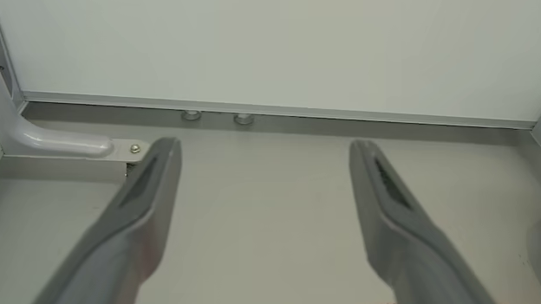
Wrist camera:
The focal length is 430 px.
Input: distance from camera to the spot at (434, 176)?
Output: The image puts the spot at (434, 176) at a depth of 778 mm.
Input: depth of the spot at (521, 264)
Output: The distance from the camera to the spot at (521, 264) is 663 mm.
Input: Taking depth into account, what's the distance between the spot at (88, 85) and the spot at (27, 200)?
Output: A string stretched from the spot at (88, 85) to the spot at (27, 200) would measure 204 mm.
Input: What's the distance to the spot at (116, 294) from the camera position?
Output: Along the camera's viewing axis, the spot at (116, 294) is 71 mm out.
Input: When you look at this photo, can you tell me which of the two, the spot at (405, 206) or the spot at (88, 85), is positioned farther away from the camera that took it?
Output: Measured from the camera, the farther of the spot at (405, 206) and the spot at (88, 85) is the spot at (88, 85).
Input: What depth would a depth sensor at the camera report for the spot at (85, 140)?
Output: The spot at (85, 140) lies at roughly 608 mm from the camera.
